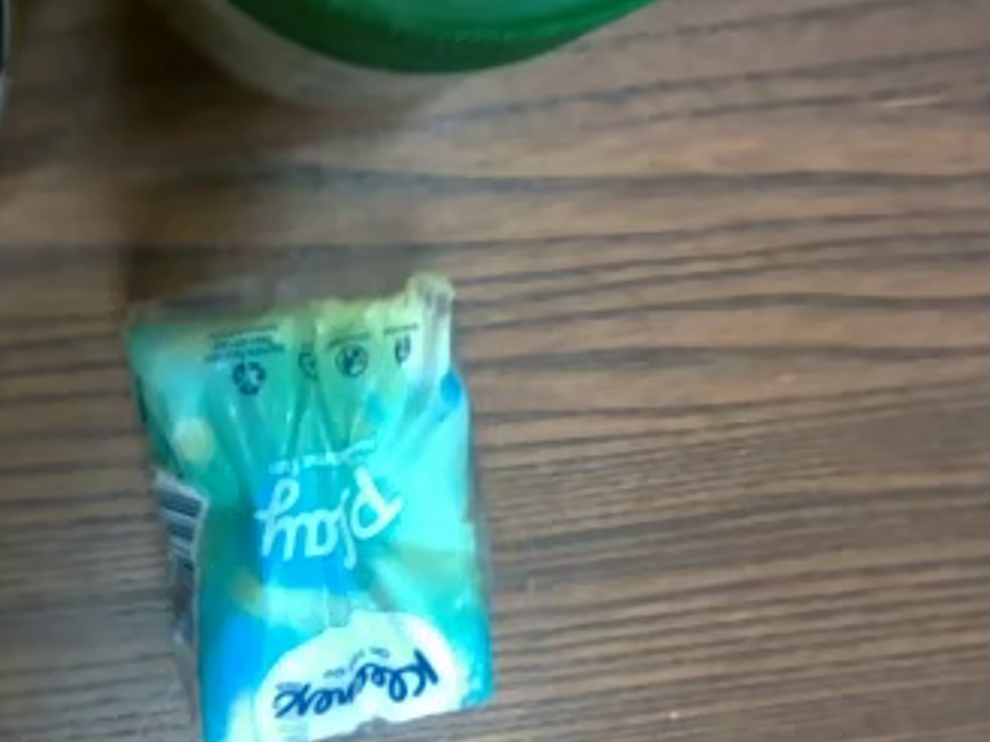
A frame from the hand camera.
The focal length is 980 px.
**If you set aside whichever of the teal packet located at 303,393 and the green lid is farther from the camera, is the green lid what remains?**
yes

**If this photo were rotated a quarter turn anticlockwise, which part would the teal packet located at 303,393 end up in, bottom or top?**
bottom

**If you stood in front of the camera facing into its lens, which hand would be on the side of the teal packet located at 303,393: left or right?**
right

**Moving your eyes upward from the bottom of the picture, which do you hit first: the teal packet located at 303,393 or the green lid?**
the teal packet

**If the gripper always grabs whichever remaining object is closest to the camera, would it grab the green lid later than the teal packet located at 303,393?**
no

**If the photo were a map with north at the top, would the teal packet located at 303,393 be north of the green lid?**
no

